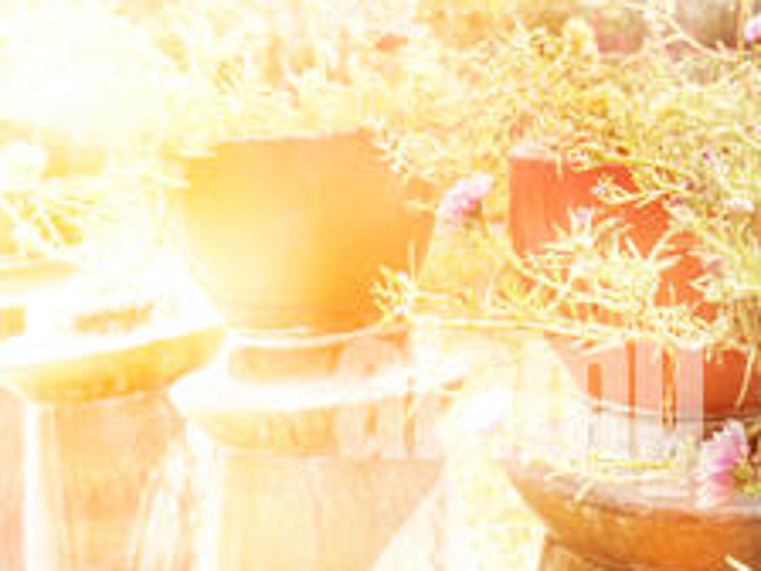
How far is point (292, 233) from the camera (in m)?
0.964
